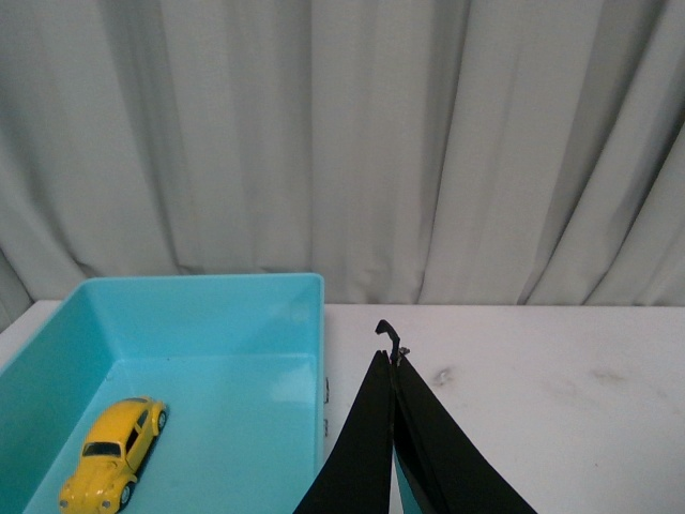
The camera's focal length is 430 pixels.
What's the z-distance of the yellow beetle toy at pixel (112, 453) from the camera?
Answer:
32.7 cm
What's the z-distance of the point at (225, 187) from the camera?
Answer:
45.1 cm
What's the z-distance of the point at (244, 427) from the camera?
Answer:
39.2 cm
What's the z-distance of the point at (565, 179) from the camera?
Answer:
46.0 cm
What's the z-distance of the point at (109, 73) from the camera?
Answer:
38.0 cm
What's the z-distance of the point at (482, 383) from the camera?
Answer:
44.8 cm
